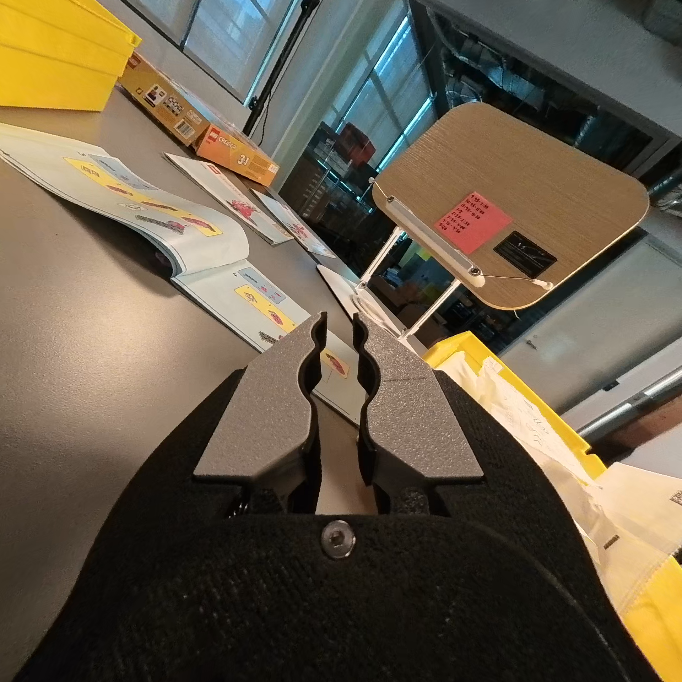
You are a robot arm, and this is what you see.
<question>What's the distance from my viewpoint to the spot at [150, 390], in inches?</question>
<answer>6.0 in</answer>
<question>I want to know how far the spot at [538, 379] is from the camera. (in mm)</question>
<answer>3533 mm</answer>
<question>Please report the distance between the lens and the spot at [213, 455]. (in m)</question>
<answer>0.069 m</answer>
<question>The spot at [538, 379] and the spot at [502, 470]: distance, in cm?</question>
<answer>424.0 cm</answer>
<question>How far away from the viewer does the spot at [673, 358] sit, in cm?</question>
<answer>296.7 cm</answer>
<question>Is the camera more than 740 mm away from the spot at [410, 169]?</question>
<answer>No</answer>
